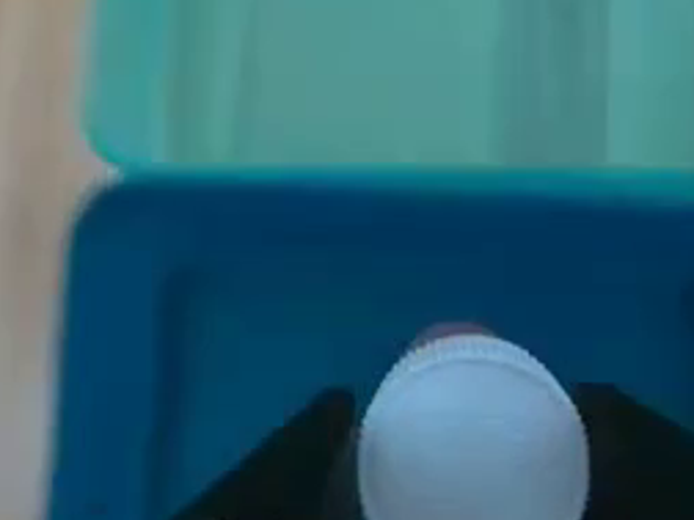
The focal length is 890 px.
Q1. Give me the direct distance from the point at (535, 114) to the point at (161, 70). (in cm) Roughly is fine.
A1. 13 cm.

Q2. how far is the point at (318, 342) from the point at (92, 408) in real life
(in cm) Roughly is fine.
A2. 8 cm.

Q3. What's the length of the vector from the point at (78, 127) to the point at (301, 392) in cm? Roughly is fine.
A3. 12 cm.

